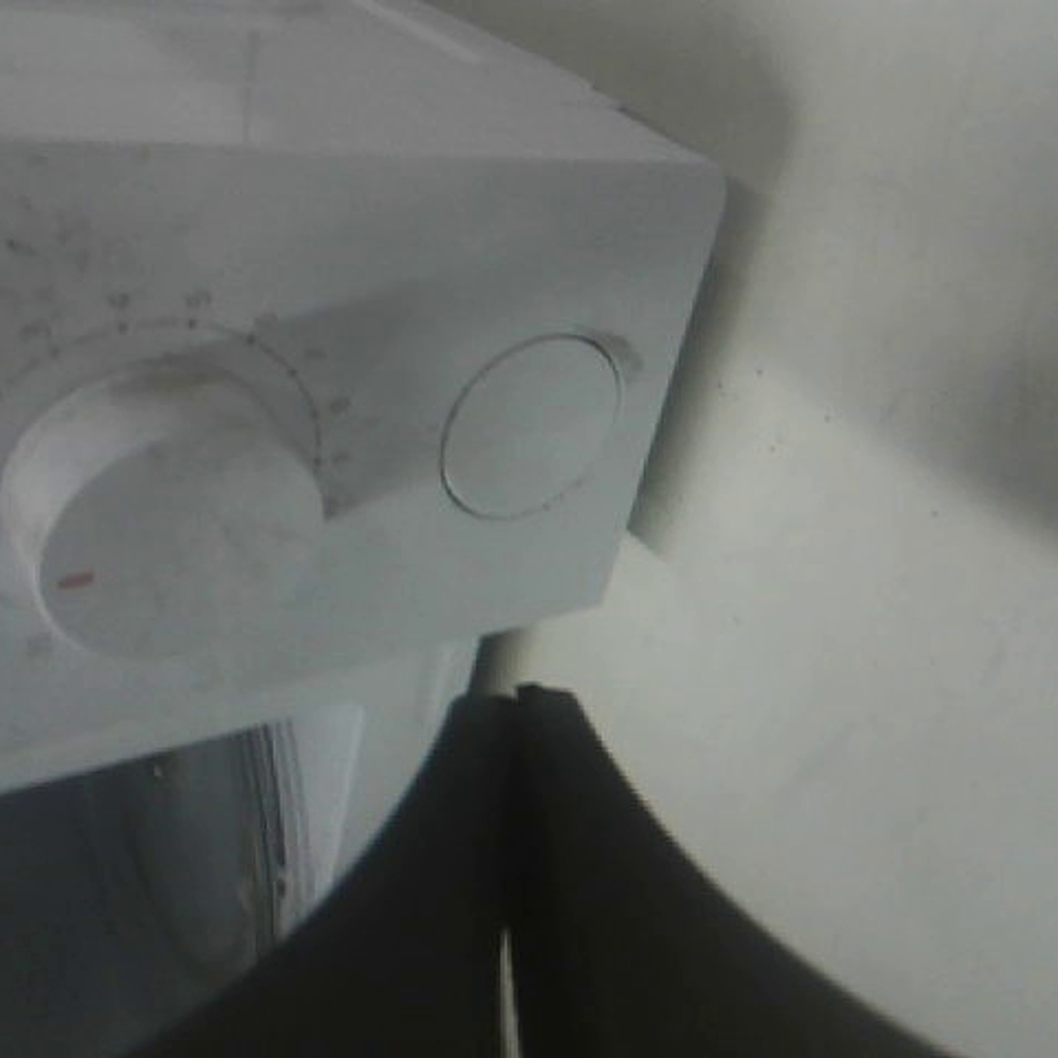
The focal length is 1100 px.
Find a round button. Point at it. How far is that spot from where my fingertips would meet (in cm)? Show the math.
Where the fingertips would meet: pixel (507, 771), depth ≈ 12.0 cm
Round button: pixel (530, 426), depth ≈ 18.2 cm
Ahead = object depth − fingertip depth = 18.2 − 12.0 = 6.2 cm
Right of the fingertips ≈ 0.4 cm
Down from the fingertips ≈ -4.1 cm
Straight-line distance = √(ahead² + right² + down²) = √(6.2² + 0.4² + (-4.1)²) = 7.4 cm
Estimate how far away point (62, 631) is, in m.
0.136
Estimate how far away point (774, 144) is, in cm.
19.1
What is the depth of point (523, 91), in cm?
19.4
